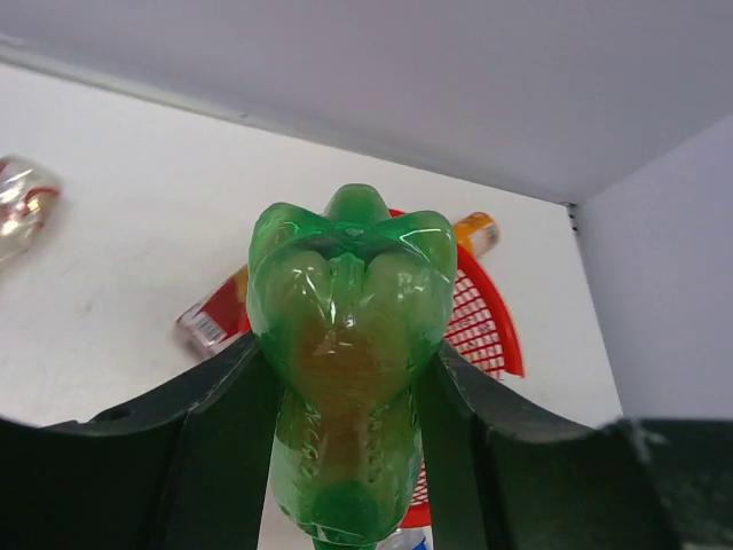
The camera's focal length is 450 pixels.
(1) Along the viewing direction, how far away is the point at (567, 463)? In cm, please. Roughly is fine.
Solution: 4 cm.
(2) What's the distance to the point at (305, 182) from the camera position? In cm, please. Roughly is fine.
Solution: 64 cm.
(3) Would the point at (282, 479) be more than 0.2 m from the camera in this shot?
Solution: No.
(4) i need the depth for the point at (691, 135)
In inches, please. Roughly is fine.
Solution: 30 in.
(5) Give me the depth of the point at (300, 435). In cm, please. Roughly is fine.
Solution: 12 cm.
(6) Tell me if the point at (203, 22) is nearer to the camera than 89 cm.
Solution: Yes.
